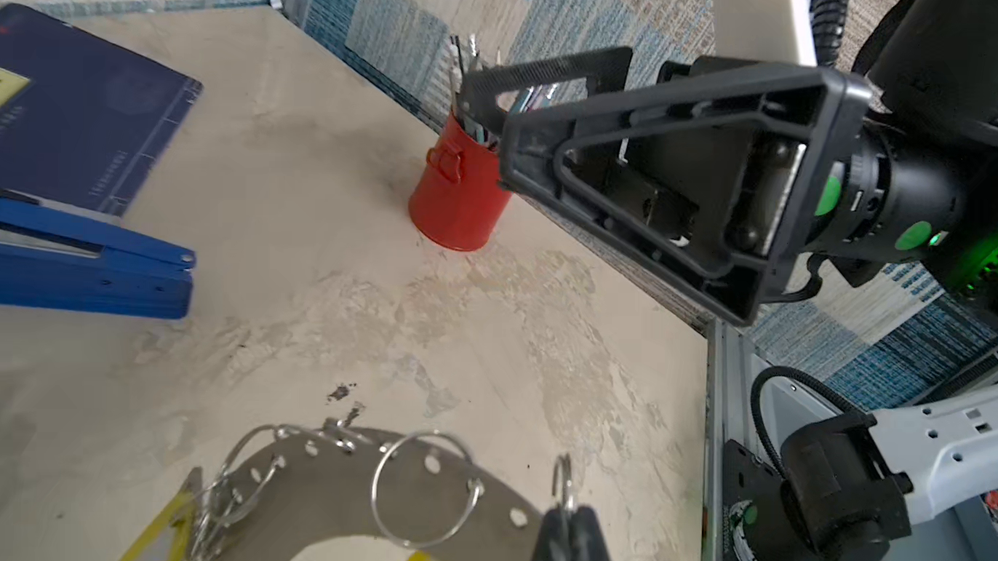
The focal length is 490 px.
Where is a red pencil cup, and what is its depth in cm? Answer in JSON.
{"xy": [457, 201], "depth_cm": 47.2}
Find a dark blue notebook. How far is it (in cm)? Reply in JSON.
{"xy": [35, 110], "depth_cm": 34.6}
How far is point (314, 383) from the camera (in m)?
0.34
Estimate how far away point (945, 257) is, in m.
0.21
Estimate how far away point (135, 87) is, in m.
0.41
